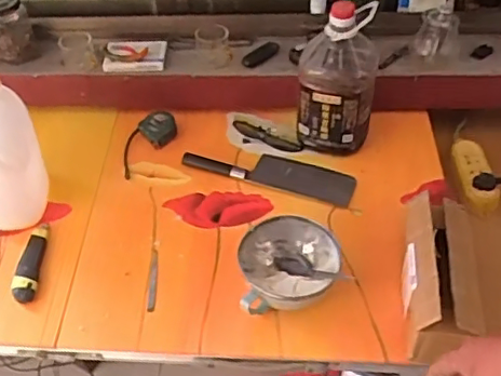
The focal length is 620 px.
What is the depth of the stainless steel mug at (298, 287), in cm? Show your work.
Opposite edges: (238, 264), (342, 264)
True size: about 15.4 cm
Apparent size = 342 - 238 = 104 px
Distance from the camera = focal length * true size / apparent size = 620 * 15.4 / 104 = 91.8 cm
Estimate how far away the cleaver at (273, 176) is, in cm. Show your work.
Opposite edges: (185, 152), (352, 197)
True size: about 31.3 cm
Apparent size = sqrt((352 - 185)^2 + (197 - 152)^2) = 173 px
Distance from the camera = focal length * true size / apparent size = 620 * 31.3 / 173 = 112.2 cm
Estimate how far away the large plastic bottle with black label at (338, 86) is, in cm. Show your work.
Opposite edges: (340, 0), (335, 153)
True size: about 26.8 cm
Apparent size = sqrt((340 - 335)^2 + (153 - 0)^2) = 153 px
Distance from the camera = focal length * true size / apparent size = 620 * 26.8 / 153 = 108.6 cm
